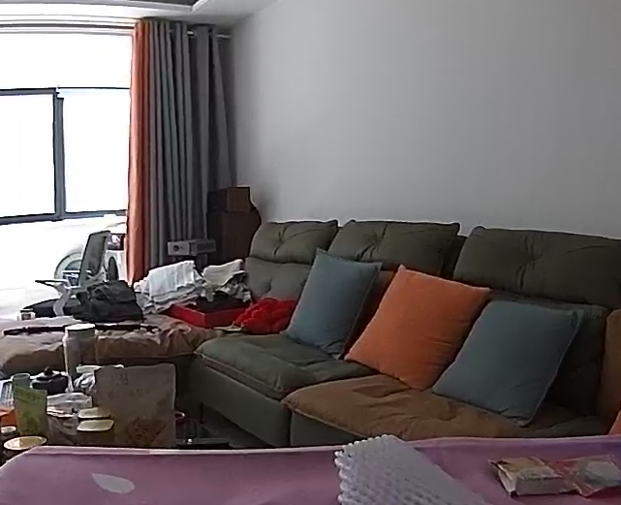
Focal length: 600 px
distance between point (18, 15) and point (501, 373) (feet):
10.9
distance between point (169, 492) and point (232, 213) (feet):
10.6
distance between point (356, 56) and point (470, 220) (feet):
3.6
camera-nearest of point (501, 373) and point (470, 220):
point (501, 373)
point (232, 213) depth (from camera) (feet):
11.7
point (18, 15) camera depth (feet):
10.5
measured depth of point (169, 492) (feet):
1.2
